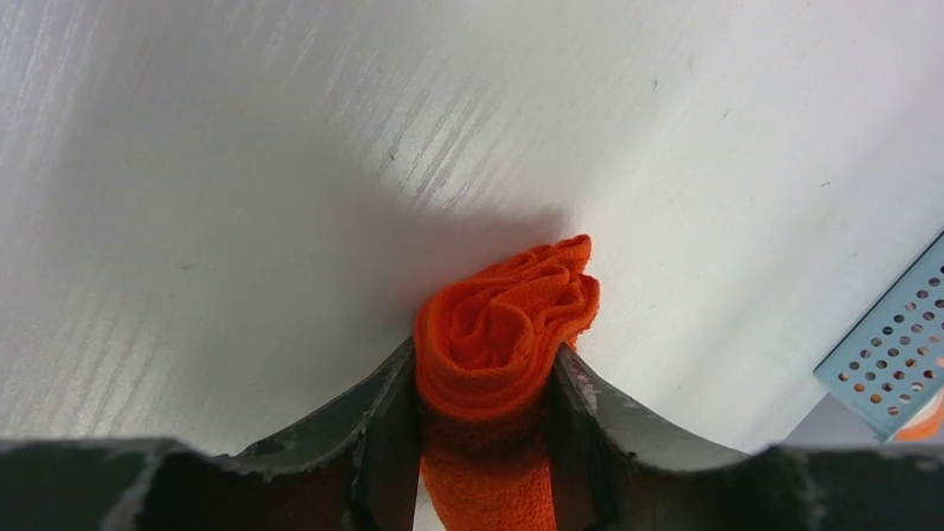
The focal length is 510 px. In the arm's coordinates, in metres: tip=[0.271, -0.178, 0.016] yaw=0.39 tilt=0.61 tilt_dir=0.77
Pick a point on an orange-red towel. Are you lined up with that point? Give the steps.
Orange-red towel: at (497, 322)
Where the gripper would land if lowered straight down: (463, 324)
Offset right in the picture ≈ -0.002 m
Offset up in the picture ≈ 0.020 m
Picture right, in the arm's axes = (cos(yaw), sin(yaw)) = (cos(0.39), sin(0.39)) = (0.925, 0.380)
Picture up, in the arm's axes = (-sin(yaw), cos(yaw)) = (-0.380, 0.925)
Move = offset right · picture right + offset up · picture up = -0.002 · (0.925, 0.380) + 0.020 · (-0.380, 0.925) = (-0.009, 0.018) m
Goal = tip + move = (0.271, -0.178) + (-0.009, 0.018) = (0.262, -0.160) m
Length of the move = √((-0.009)² + 0.018²) = 0.02012 m
Lined up (within 0.02 m)? 0.02012 ≥ 0.02, so no
